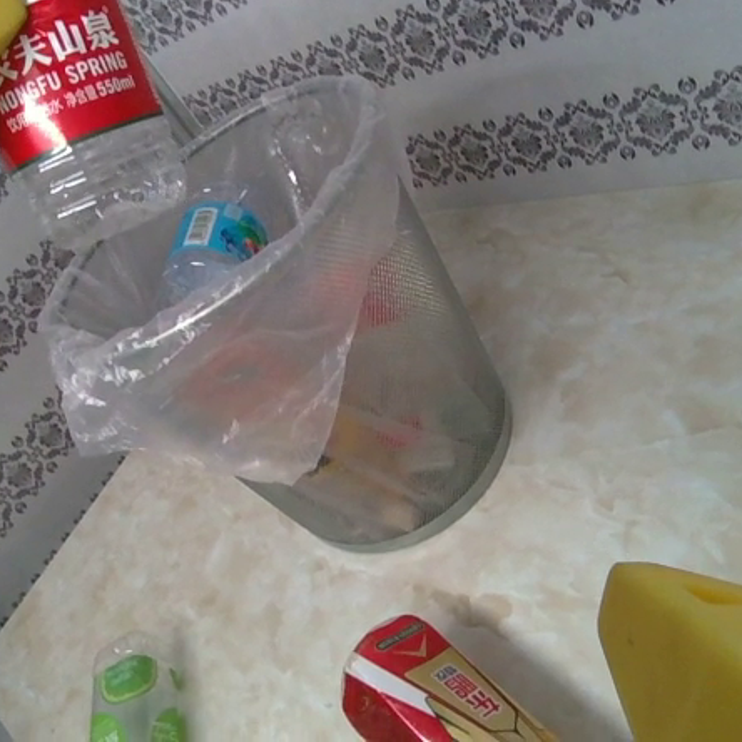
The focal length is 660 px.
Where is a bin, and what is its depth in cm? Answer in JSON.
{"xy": [413, 445], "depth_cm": 43.3}
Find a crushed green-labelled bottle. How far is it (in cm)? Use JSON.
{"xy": [137, 684], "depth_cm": 50.1}
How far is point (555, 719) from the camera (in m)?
0.373
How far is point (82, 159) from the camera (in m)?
0.251
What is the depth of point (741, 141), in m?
0.534
